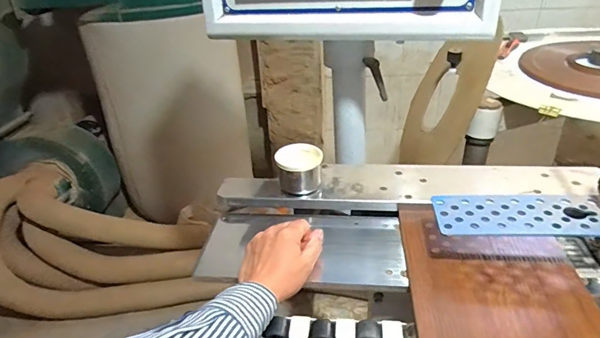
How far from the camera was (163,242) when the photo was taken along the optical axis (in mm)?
1716

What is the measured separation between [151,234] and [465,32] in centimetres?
146.4

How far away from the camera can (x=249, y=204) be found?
62.5 cm

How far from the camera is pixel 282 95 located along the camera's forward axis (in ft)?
6.70

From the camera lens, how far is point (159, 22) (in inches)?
57.00

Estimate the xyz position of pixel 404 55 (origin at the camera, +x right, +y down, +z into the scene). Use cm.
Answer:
(52.5, -56.7, 210.0)

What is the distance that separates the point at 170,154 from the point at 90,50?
0.58 m

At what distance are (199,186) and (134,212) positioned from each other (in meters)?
0.36

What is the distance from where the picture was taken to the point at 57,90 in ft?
7.62

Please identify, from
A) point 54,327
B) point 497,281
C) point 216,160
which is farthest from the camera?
point 216,160

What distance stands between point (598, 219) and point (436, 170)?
240mm

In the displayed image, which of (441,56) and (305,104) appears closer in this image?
(441,56)

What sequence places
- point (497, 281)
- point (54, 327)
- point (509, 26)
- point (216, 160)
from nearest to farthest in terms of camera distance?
point (497, 281) → point (54, 327) → point (509, 26) → point (216, 160)

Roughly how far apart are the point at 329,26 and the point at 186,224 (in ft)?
4.15

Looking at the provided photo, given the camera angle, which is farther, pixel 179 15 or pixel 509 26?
pixel 509 26

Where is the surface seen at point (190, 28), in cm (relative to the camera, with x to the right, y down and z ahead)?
(-39.7, -50.9, 151.6)

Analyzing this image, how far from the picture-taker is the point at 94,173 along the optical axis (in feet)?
5.89

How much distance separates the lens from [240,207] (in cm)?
62.5

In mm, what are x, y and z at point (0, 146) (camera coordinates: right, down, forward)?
(-1239, -91, 1734)

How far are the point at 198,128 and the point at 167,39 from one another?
58.9 centimetres

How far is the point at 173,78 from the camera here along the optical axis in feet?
5.46

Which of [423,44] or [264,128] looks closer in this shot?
[423,44]

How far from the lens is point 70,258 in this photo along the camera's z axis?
1674 millimetres
